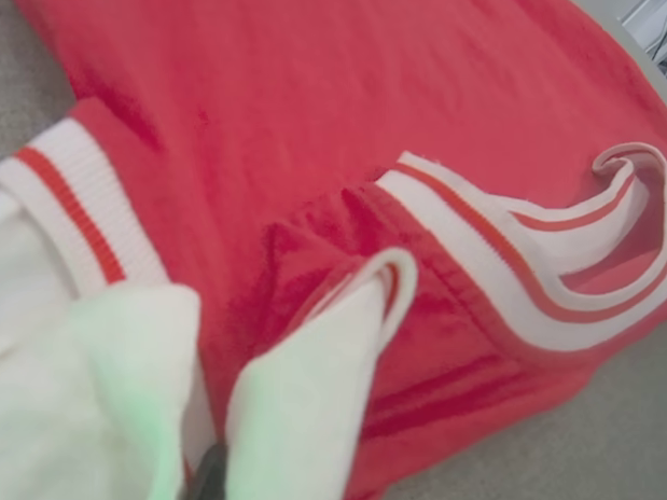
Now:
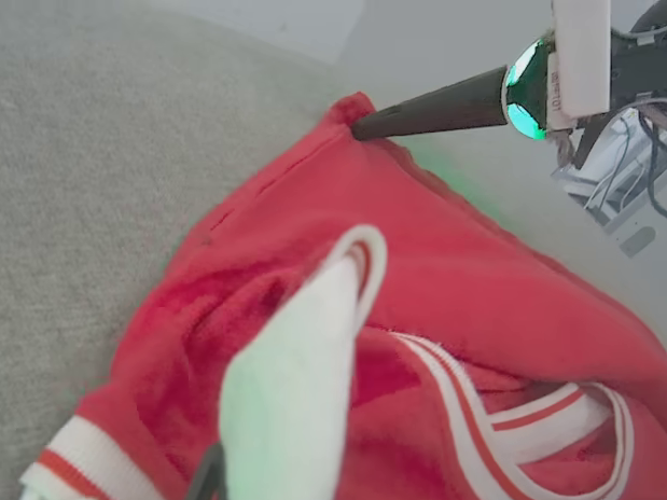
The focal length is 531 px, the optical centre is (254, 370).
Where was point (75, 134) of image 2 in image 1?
out of view
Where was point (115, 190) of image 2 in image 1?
out of view
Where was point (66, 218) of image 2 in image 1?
out of view
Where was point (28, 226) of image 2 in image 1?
out of view
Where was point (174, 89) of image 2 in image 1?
out of view
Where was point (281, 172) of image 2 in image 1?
out of view
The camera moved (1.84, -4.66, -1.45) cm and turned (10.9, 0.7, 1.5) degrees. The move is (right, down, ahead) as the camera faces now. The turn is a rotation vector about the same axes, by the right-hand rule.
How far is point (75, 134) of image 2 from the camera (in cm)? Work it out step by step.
Same point in image 1: out of view, so can't triangulate
Depth ≈ 19.1 cm
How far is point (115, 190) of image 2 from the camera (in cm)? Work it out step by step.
Same point in image 1: out of view, so can't triangulate
Depth ≈ 18.3 cm
